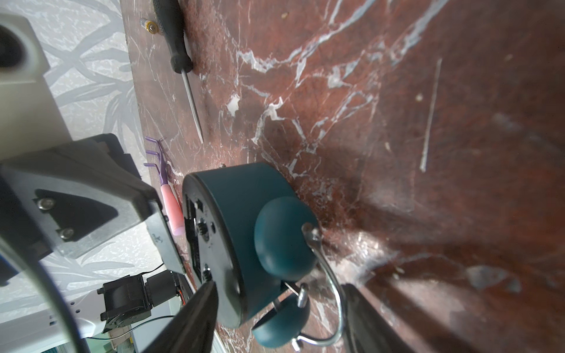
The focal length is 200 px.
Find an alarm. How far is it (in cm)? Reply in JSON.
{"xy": [244, 195], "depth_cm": 10.5}
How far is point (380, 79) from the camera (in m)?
0.078
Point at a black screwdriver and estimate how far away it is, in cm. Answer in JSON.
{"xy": [179, 55], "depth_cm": 20.3}
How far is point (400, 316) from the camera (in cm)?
8.8
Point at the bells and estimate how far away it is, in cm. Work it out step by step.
Pixel: (284, 238)
Opposite edges: (253, 237), (306, 239)
Size in pixels = √((306 − 253)² + (239 − 237)²) = 53 px
Actual size ≈ 2.3 cm
Depth = focal length × actual size ÷ size in pixels = 200 × 2.3 ÷ 53 = 8.7 cm
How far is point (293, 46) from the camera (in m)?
0.107
